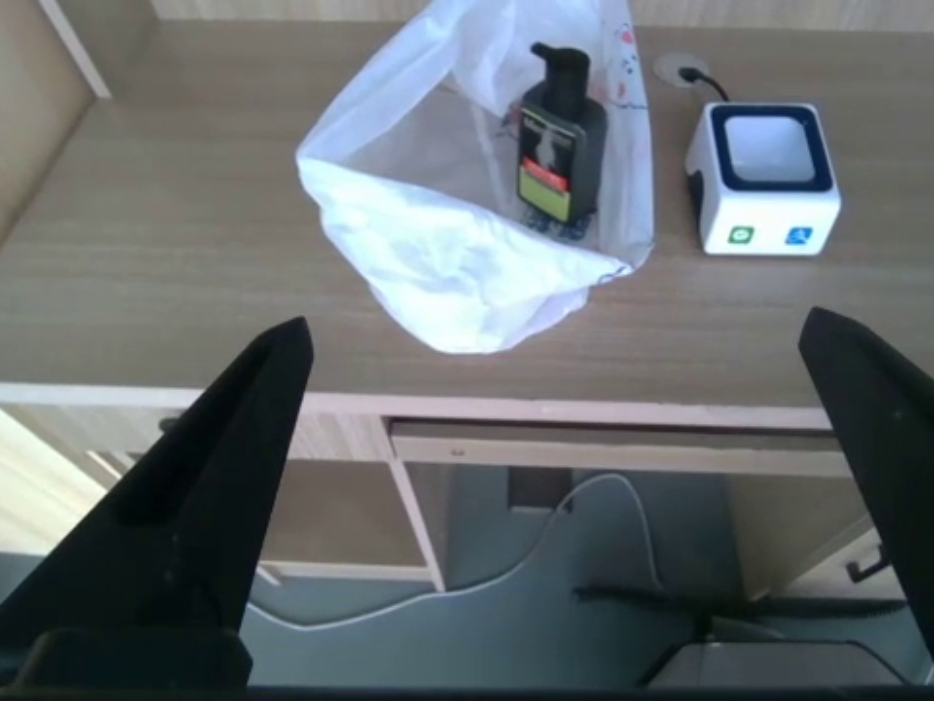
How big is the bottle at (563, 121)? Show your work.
Actual size ≈ 12.9 cm
Opposite edges: (553, 217), (571, 49)
Size in pixels = √((571 - 553)² + (217 - 49)²) = 169 px
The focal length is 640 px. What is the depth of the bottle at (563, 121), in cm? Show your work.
Distance = focal length · actual size / size in pixels = 640 · 12.9 / 169 = 48.9 cm
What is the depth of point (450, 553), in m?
1.091
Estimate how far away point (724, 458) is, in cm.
53.0
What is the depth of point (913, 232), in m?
0.534
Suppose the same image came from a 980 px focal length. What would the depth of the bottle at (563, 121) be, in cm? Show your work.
Distance = focal length · actual size / size in pixels = 980 · 12.9 / 169 = 74.8 cm
